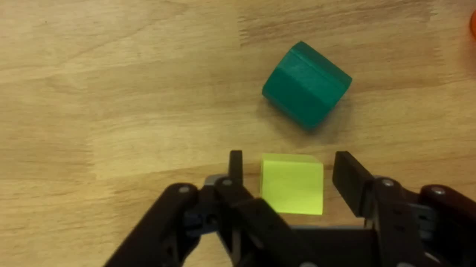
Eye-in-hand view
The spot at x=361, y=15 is 0 cm above the table.
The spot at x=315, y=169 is 3 cm above the table.
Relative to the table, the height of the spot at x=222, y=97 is 0 cm.
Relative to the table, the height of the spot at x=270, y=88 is 3 cm.
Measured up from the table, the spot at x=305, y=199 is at 3 cm.
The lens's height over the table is 18 cm.
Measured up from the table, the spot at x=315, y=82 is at 4 cm.
